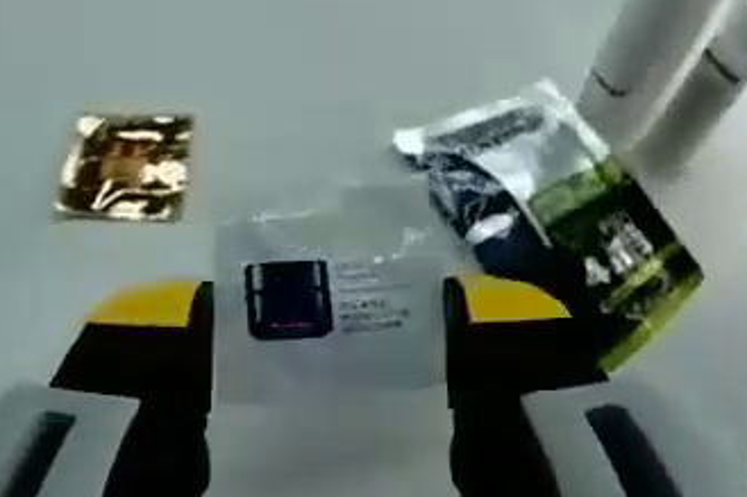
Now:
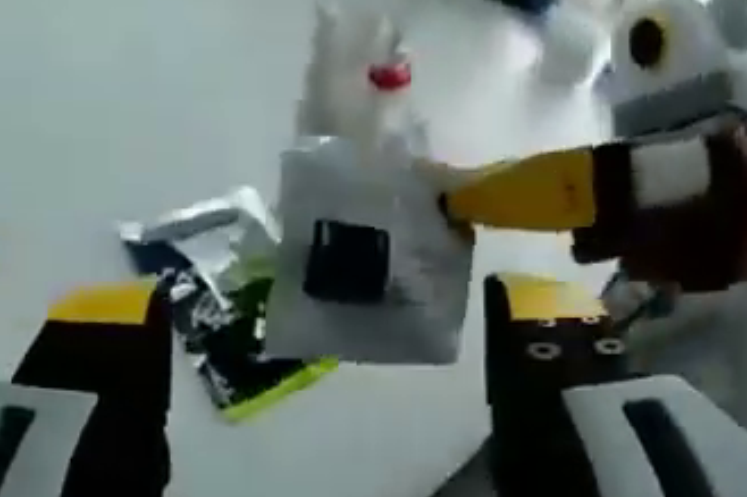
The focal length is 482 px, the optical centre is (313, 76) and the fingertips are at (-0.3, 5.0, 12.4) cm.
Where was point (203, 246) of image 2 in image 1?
[506, 157]
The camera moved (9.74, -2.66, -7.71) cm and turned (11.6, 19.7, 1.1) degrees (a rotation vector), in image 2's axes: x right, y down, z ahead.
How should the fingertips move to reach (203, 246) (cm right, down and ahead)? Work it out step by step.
Same point in image 1: (506, 157)
Lens distortion: too large to triangulate
Depth by eye ≈ 32.5 cm
Right of the camera ≈ -7.9 cm
Down from the camera ≈ 12.2 cm
Offset = (right, down, depth) - fingertips = (-7.9, 12.2, 32.5) - (-0.3, 5.0, 12.4) = (-7.6, 7.2, 20.1) cm
Would closing now pinch that exact spot? no
